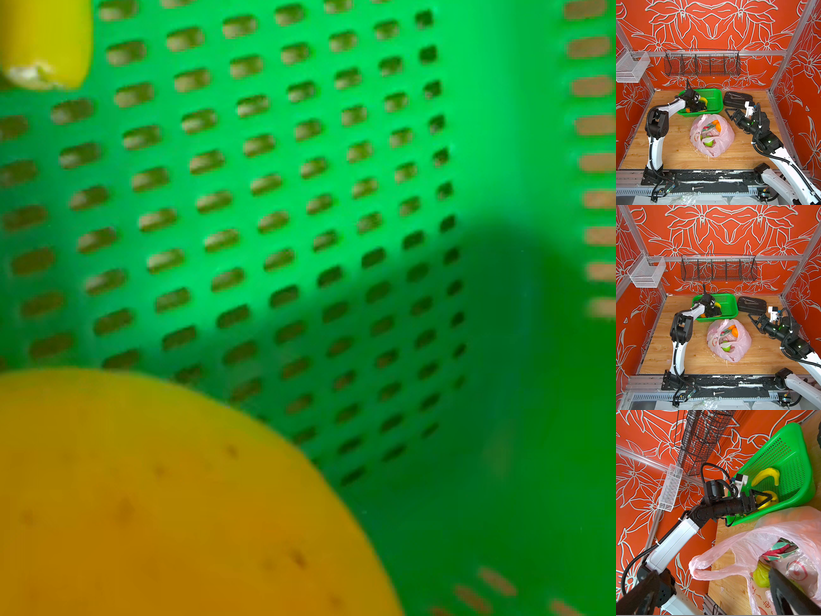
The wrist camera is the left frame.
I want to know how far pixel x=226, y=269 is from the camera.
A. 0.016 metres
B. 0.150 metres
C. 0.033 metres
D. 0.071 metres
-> B
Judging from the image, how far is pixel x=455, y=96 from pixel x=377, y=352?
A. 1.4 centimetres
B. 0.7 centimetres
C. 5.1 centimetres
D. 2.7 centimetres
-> C
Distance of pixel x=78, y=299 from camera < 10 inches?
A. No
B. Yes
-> B
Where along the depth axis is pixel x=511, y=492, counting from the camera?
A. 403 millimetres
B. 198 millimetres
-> B
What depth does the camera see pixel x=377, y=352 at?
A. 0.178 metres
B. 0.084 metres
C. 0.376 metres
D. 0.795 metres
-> A
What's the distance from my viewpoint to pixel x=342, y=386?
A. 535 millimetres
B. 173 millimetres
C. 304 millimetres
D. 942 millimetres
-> B
